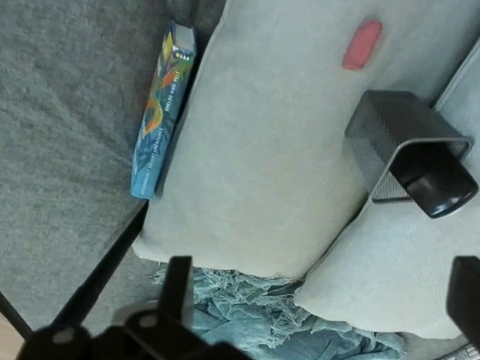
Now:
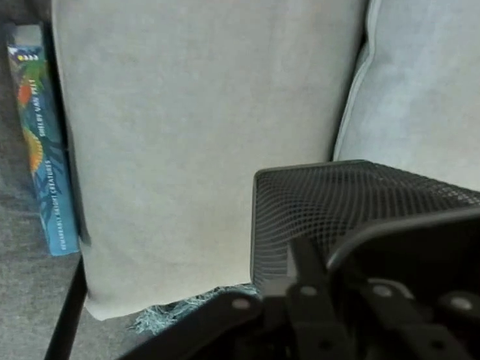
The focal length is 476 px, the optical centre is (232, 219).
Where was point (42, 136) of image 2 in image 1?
[166, 110]
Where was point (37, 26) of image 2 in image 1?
[191, 31]
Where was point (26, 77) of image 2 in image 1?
[175, 68]
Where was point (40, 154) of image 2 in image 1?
[158, 122]
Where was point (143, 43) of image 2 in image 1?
[266, 81]
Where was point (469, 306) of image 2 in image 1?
on the gripper
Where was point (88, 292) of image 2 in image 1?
[141, 231]
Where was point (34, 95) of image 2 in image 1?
[174, 82]
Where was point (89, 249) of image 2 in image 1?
[157, 201]
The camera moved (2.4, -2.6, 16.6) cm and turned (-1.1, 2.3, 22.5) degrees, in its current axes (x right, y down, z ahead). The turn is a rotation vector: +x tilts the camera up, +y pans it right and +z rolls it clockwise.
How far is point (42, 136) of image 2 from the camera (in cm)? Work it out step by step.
Match in image 1: (166, 110)
Lens distortion: small
Without the rotation = (166, 110) rotated by (1.1, -2.3, -22.5) degrees = (108, 137)
Disparity in x = 108 - 42 = 66 px
Pixels from centre = 108 - 232 = -124 px
Depth = (focal length * move right - pixels from centre * move ahead) / disparity = (476 * 2.4 - (-124) * 16.6) / 66 = (1142.4 - (-2058.4)) / 66 = 3200.8 / 66 = 48.5 cm
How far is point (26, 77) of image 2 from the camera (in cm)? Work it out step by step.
Match in image 1: (175, 68)
Lens distortion: small
Without the rotation = (175, 68) rotated by (1.1, -2.3, -22.5) degrees = (99, 94)
Disparity in x = 99 - 26 = 73 px
Pixels from centre = 99 - 232 = -133 px
Depth = (focal length * move right - pixels from centre * move ahead) / disparity = (476 * 2.4 - (-133) * 16.6) / 73 = (1142.4 - (-2207.8)) / 73 = 3350.2 / 73 = 45.9 cm
